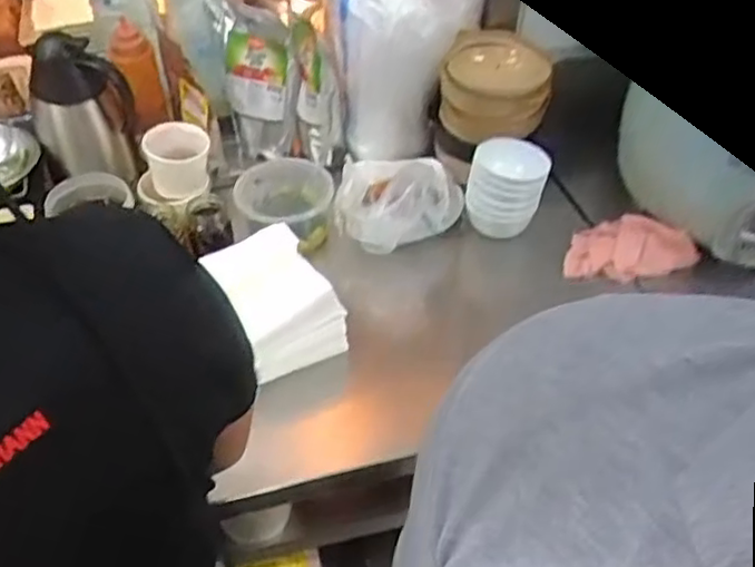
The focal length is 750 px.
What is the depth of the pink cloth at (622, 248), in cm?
105.4
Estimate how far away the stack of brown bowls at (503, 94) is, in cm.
109.0
